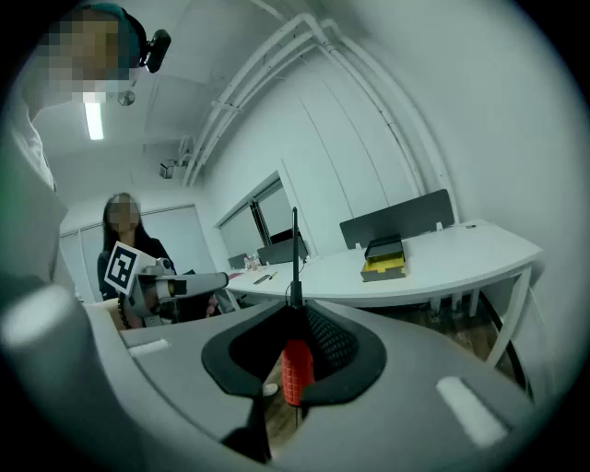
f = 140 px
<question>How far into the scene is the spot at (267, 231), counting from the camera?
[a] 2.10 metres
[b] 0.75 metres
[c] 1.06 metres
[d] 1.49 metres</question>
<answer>a</answer>
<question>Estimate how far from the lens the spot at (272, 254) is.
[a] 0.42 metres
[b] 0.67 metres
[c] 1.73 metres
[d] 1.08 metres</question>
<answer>c</answer>
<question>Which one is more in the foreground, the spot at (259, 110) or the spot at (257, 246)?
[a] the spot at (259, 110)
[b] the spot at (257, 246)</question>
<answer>a</answer>
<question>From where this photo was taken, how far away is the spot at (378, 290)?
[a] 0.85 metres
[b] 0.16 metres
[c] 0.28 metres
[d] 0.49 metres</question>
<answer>d</answer>
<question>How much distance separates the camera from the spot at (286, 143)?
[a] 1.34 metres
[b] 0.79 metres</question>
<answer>a</answer>
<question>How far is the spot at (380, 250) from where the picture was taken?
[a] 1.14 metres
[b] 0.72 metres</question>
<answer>b</answer>
